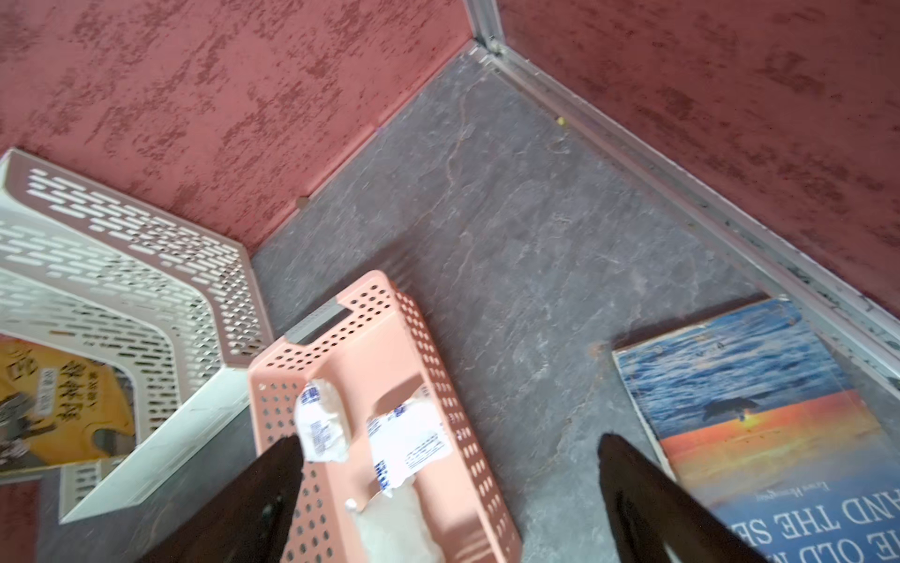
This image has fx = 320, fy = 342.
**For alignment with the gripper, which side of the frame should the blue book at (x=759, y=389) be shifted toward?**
left

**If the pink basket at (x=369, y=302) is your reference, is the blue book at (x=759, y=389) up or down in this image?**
down

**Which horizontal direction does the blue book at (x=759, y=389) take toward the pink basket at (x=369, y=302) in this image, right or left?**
left

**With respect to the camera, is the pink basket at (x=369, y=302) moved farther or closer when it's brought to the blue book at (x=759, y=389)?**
closer

